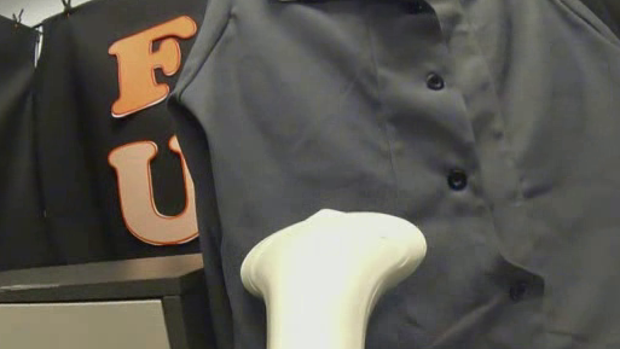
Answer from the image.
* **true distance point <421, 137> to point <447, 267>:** 0.124 m
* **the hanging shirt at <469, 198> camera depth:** 0.299 m
